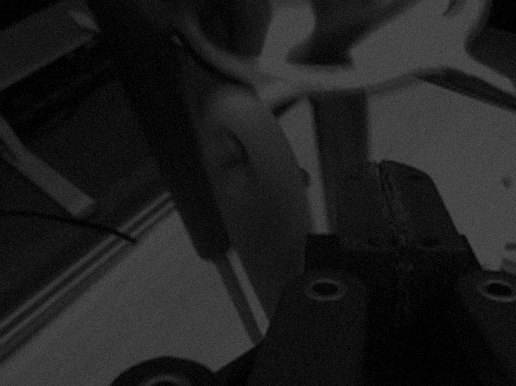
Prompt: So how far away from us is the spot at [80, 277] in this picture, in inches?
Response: 58.4

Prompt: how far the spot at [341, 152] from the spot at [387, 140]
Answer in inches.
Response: 19.1

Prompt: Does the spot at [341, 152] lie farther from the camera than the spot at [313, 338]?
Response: yes

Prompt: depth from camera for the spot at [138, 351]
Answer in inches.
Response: 20.6

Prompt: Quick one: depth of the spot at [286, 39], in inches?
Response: 5.1

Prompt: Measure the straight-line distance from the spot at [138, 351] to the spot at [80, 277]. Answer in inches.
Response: 40.4

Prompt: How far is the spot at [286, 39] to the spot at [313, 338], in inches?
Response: 3.5

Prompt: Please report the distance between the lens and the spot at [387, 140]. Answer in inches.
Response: 25.4

